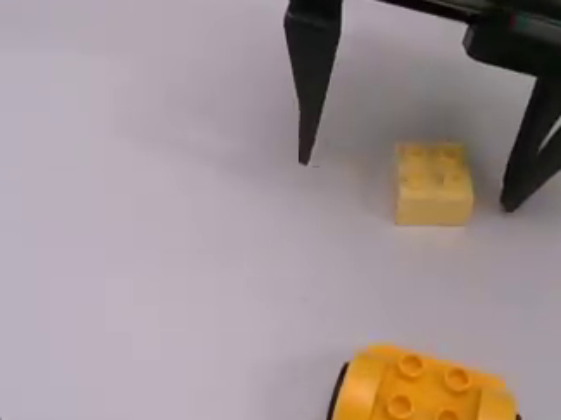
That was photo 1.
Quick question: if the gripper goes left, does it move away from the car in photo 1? yes
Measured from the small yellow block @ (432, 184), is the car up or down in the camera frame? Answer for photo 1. down
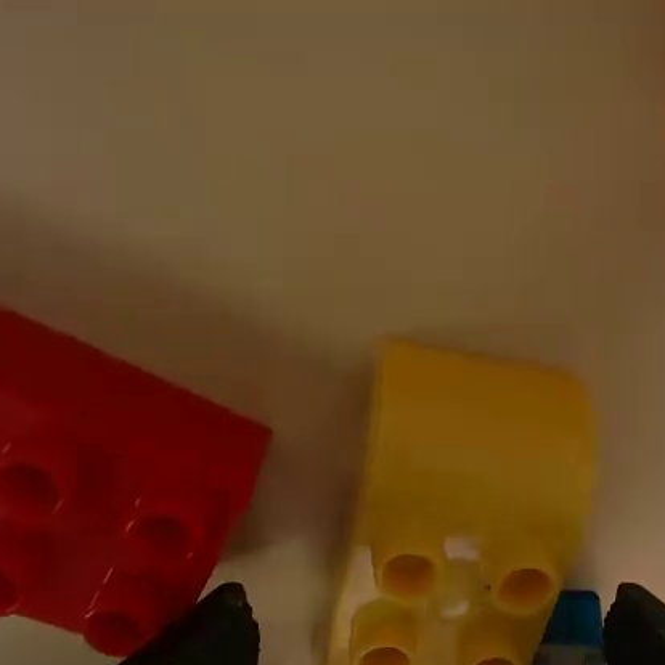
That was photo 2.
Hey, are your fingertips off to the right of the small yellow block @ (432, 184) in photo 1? no
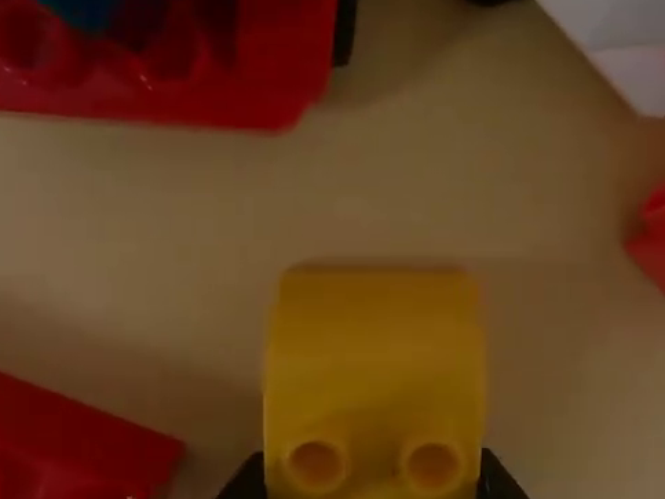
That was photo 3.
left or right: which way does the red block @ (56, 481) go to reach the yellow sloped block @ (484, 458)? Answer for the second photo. right
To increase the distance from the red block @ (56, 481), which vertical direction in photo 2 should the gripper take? down
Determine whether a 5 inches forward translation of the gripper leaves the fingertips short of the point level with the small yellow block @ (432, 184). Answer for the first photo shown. yes
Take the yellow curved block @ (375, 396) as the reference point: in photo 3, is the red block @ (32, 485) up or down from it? down
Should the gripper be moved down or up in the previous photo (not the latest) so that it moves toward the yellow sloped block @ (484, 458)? up
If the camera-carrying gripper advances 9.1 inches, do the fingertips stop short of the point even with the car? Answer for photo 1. no
